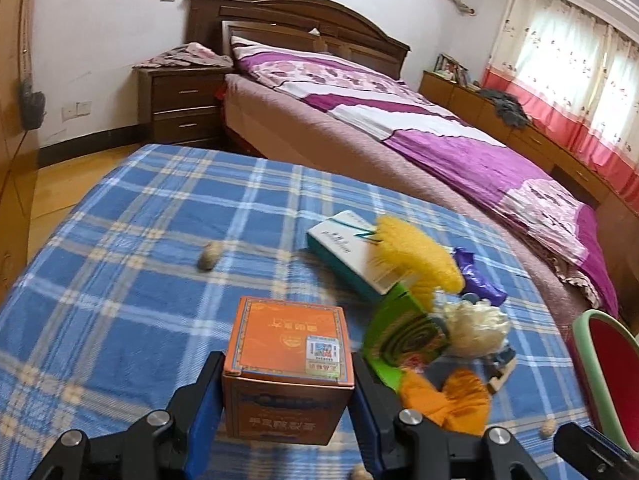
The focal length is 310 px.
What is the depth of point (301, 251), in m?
0.27
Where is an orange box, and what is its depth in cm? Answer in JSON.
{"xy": [287, 375], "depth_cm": 9.8}
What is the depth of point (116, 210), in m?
0.26
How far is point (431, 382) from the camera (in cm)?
19.7
